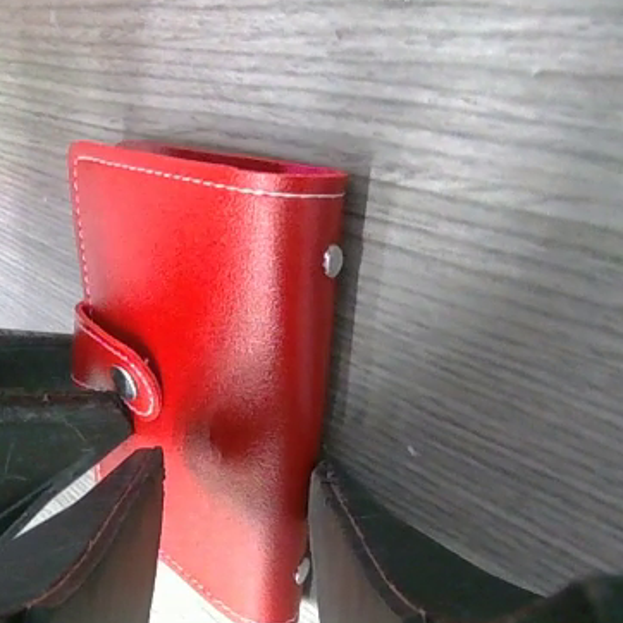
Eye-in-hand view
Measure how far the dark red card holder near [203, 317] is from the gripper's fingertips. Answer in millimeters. Roughly 34 millimeters
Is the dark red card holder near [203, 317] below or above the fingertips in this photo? Above
